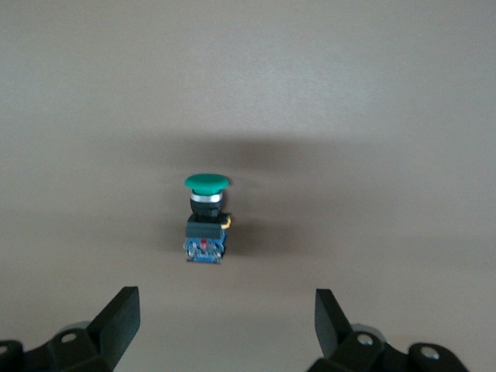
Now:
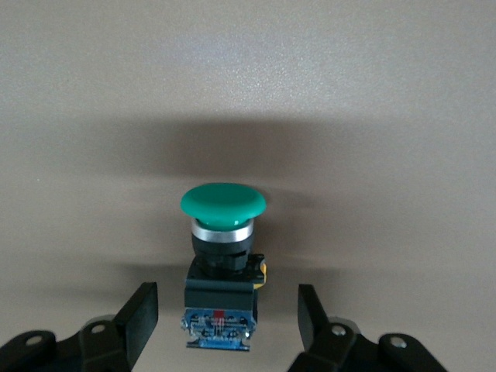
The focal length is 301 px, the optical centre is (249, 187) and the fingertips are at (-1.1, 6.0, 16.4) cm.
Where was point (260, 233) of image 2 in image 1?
[229, 201]
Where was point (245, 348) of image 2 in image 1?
[217, 262]
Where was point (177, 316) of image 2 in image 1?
[180, 246]
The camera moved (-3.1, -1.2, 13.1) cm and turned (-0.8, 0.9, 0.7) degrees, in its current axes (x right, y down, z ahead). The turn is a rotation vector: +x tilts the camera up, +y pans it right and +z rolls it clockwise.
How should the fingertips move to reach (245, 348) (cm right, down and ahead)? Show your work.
Match in image 1: (217, 262)
Lens distortion: small
Corrected for the turn = (217, 262) rotated by (0.8, -0.9, -0.7) degrees = (213, 258)
Shift in y = 258 − 348 = -90 px
Pixels from centre = 258 − 187 = 71 px
Depth = (focal length × move down − pixels from centre × move ahead) ÷ shift = (301 × (-1.2) − 71 × 13.1) ÷ (-90) = (-361.2 − 930.1) ÷ (-90) = -1291.3 ÷ (-90) = 14.3 cm
Right of the camera = (x − centre x) × depth ÷ focal length = (245 − 249) × 14.3 ÷ 301 = -0.2 cm
Down from the camera = (y − centre y) × depth ÷ focal length = (348 − 187) × 14.3 ÷ 301 = 7.6 cm
From the fingertips = (right, down, depth) − fingertips = (-0.2, 7.6, 14.3) − (-1.1, 6.0, 16.4) = (0.9, 1.6, -2.1) cm
Between the fingers? maybe
